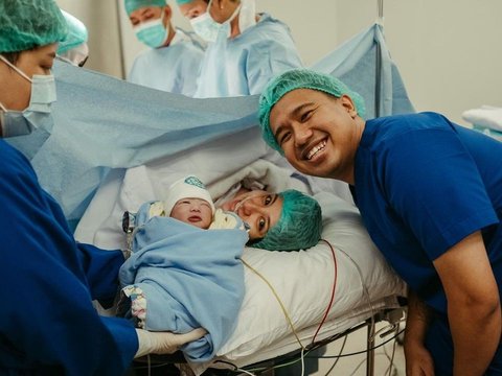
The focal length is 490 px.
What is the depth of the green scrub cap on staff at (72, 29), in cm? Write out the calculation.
Opposite edges: (63, 10), (60, 55)
True size ≈ 20.3 cm
Size in pixels = √((63 - 60)² + (55 - 10)²) = 45 px
Depth = focal length × true size / size in pixels = 490 × 20.3 / 45 = 221.0 cm
